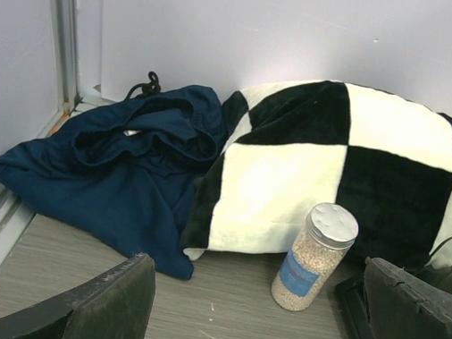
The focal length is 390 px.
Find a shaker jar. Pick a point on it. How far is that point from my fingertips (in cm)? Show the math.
Where the fingertips would meet: pixel (258, 263), depth ≈ 14.9 cm
Shaker jar: pixel (327, 236), depth ≈ 40.6 cm
Ahead = object depth - fingertip depth = 40.6 - 14.9 = 25.7 cm
Right of the fingertips ≈ 6.8 cm
Down from the fingertips ≈ 0.3 cm
Distance = sqrt(ahead^2 + right^2 + down^2) = sqrt(25.7^2 + 6.8^2 + 0.3^2) = 26.6 cm
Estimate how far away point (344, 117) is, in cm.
49.4
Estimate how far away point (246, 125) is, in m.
0.56
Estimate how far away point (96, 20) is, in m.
0.62
